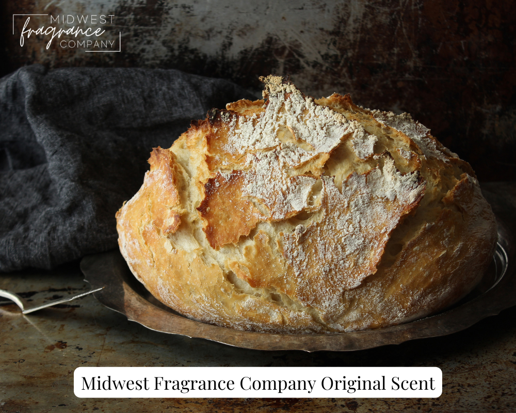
> Measure longest side of the rustic artisan bread.
About 23.0 centimeters, I think.
